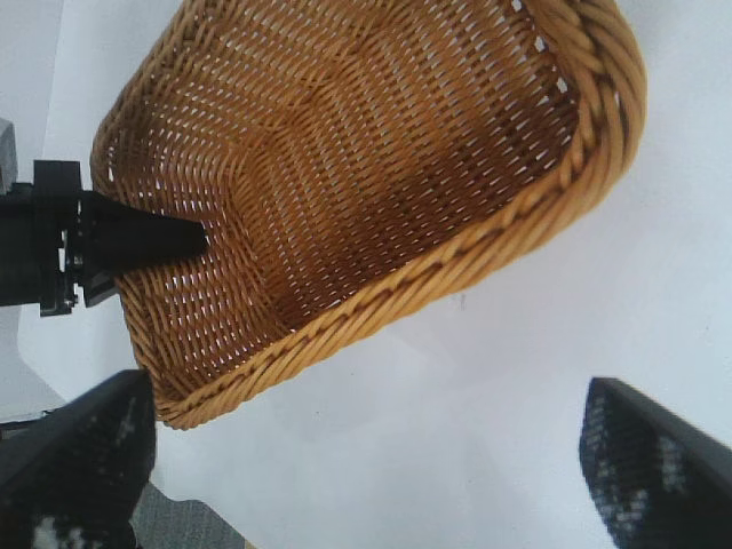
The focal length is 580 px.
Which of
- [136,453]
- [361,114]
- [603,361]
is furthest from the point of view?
[361,114]

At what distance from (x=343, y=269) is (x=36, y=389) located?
573 mm

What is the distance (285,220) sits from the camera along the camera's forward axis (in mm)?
394

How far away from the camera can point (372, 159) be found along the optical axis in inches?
14.06

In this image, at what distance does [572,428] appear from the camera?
11.30 inches

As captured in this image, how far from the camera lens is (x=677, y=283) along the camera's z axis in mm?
263

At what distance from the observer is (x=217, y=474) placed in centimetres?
46.1

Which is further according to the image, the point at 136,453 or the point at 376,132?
the point at 376,132

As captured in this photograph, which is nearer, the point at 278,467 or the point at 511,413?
the point at 511,413

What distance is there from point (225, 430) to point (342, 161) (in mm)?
233

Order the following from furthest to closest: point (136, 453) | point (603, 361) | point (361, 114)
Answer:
point (361, 114) > point (603, 361) > point (136, 453)

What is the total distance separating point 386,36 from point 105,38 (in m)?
0.390

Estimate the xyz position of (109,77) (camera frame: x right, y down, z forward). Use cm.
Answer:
(-26.2, -18.5, 59.6)

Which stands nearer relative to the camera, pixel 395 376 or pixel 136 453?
pixel 136 453

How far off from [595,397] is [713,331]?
0.169 meters

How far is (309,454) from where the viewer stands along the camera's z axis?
40.0 cm

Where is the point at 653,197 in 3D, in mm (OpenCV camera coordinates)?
(130, -29, 271)

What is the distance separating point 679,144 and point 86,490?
266 millimetres

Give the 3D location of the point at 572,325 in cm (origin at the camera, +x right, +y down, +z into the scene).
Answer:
(10.0, 3.2, 29.1)

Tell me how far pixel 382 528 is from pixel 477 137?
238 mm

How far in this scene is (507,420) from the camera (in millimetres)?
306

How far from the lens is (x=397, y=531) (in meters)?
0.351

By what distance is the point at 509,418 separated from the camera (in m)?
0.305
